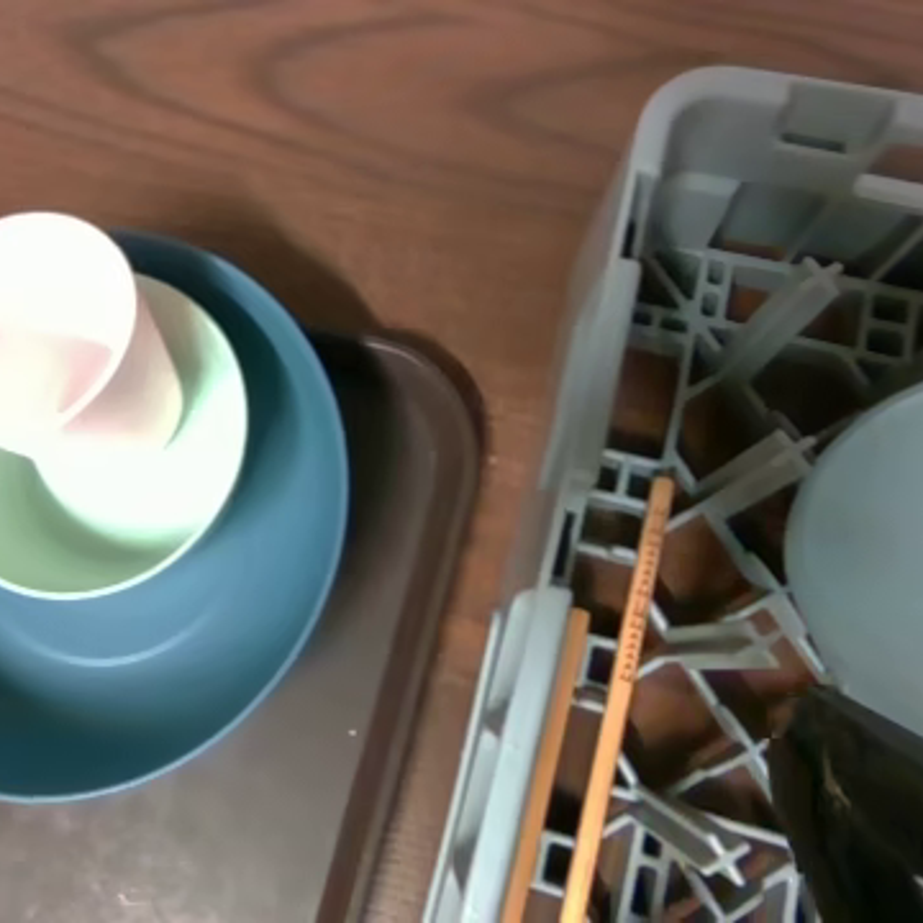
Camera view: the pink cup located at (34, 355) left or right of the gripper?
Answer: Left.
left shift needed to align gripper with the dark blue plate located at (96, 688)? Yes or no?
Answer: Yes.
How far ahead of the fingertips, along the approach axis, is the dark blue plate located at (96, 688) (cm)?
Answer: 17.7 centimeters.
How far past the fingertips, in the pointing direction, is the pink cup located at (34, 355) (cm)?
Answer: 19.8 centimeters.
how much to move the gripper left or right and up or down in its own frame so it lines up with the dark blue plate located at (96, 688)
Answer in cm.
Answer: Left by 9.9 centimeters / down by 13.8 centimeters.
